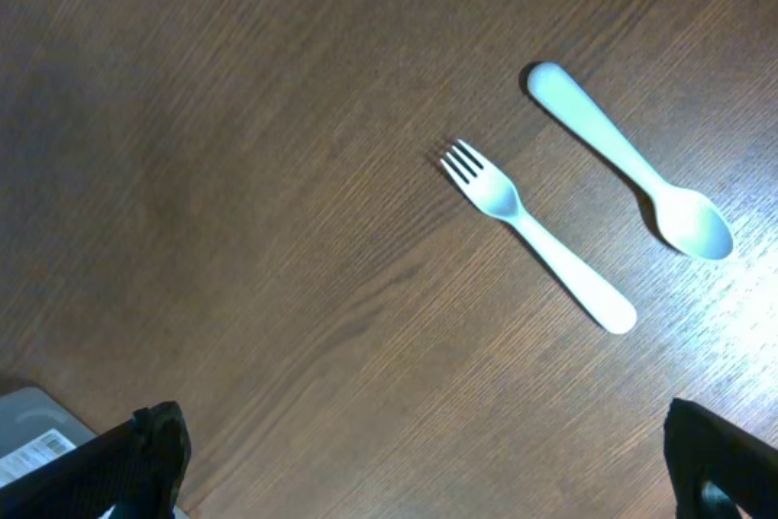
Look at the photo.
Prompt: What is the remaining forward travel for the fingers to reach the white plastic fork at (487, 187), in cm?
Response: 21.2

Prompt: What's the forward offset of the pale utensil handle at (600, 299) from the fingertips along the tool axis, in cm?
Response: 18.7

Prompt: Would the gripper still be short of the spoon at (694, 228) after advancing 30 centimetres in the direction it points? Reply YES or NO.
Response: NO

Prompt: I'm aiming for the pale utensil handle at (600, 299): left or right from here?
Response: right

Prompt: Left or right of the gripper: the spoon?
Response: right

